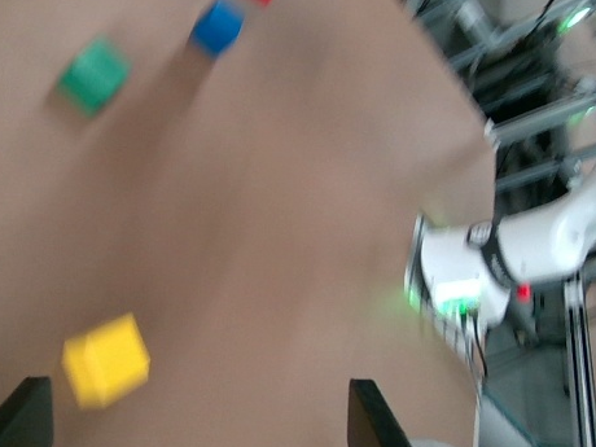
1. Horizontally in the photo, is the path from the blue block at (218,30) to the yellow block at (105,360) to the right or to the left?
[A] left [B] right
[A]
2. To be placed on the blue block at (218,30), does the yellow block at (105,360) have to go down or up in the frame?
[A] up [B] down
[A]
3. To bring the yellow block at (105,360) over to the green cube at (93,77), does the robot need to move it down or up in the image?
[A] down [B] up
[B]
